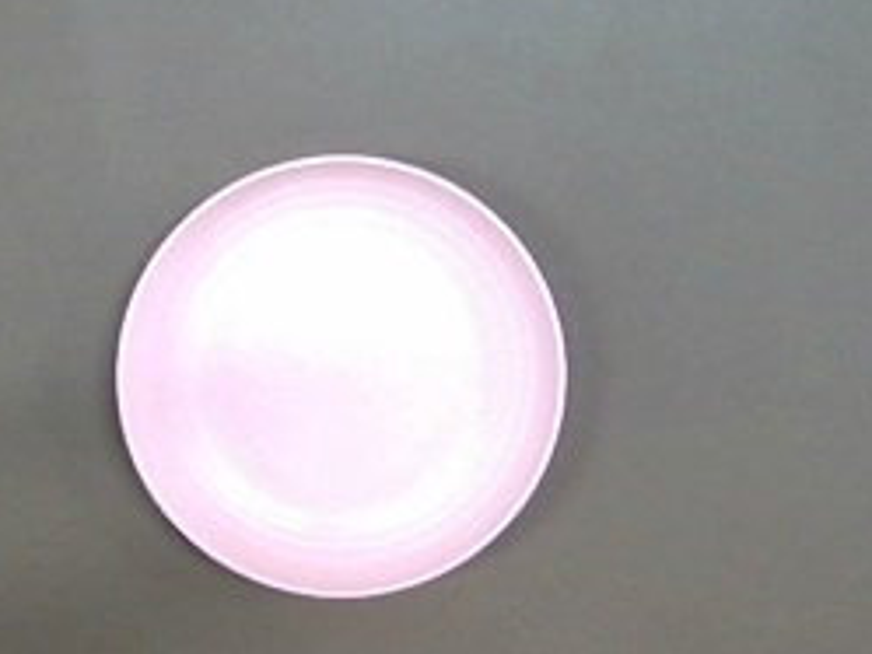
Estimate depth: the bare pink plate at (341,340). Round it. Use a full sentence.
The bare pink plate at (341,340) has a depth from the camera of 0.61 m.
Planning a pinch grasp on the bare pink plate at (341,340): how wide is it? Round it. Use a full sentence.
The width across the bare pink plate at (341,340) works out to 0.20 m.
